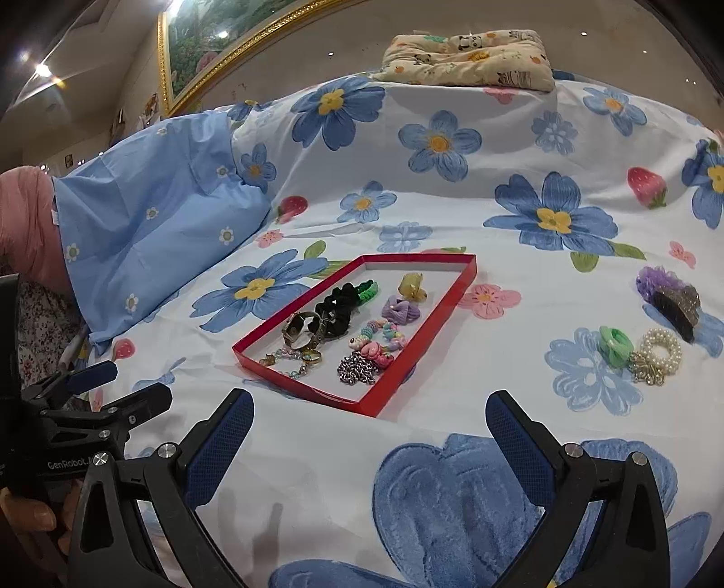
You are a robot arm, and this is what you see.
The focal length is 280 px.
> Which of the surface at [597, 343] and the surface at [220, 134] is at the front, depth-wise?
surface at [597, 343]
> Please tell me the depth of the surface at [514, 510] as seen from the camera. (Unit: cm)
10.7
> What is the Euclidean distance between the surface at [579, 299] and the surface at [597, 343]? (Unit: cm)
8.0
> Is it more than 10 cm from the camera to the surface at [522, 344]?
Yes
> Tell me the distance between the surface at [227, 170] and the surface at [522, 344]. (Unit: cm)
98.3
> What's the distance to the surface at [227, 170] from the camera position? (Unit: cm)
78.6
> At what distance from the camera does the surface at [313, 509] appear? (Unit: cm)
13.4
